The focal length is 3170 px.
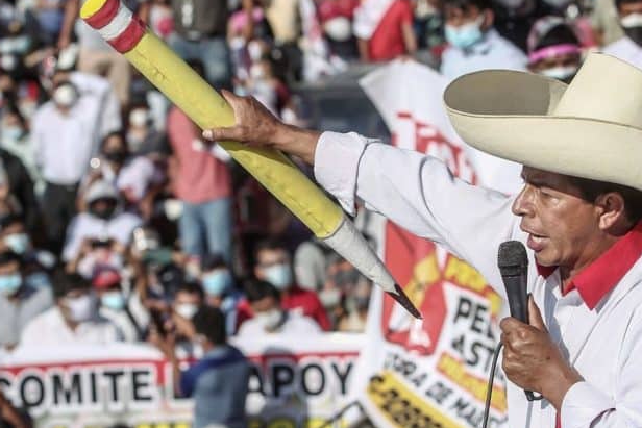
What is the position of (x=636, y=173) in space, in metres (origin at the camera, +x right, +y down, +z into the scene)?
(0.69, -0.09, 6.93)

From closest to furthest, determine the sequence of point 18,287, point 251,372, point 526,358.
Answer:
point 526,358, point 251,372, point 18,287

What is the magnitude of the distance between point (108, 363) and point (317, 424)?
140 cm

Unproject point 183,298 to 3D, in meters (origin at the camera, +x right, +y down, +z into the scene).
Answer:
(-0.82, 0.50, 18.93)

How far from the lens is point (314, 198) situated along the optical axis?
28.0ft

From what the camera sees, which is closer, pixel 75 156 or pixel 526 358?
pixel 526 358

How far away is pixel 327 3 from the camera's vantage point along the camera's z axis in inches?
1068

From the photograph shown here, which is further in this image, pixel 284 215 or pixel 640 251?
pixel 284 215

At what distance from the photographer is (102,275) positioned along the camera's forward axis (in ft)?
66.7

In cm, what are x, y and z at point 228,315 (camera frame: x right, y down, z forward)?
(-56, 62, 1933)

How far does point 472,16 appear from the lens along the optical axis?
1675cm

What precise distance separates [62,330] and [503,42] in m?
3.97

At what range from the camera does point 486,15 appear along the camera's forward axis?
1682 cm

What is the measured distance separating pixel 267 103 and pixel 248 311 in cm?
451

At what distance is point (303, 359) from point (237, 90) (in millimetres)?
6848

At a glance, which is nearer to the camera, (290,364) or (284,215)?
(290,364)

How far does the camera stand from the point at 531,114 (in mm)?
8158

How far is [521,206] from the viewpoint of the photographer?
7.51m

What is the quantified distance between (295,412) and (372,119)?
536 cm

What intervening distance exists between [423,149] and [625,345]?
8572mm

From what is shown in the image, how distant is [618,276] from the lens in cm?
728

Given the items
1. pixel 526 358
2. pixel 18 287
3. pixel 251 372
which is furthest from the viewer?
pixel 18 287

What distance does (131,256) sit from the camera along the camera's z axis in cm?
2115
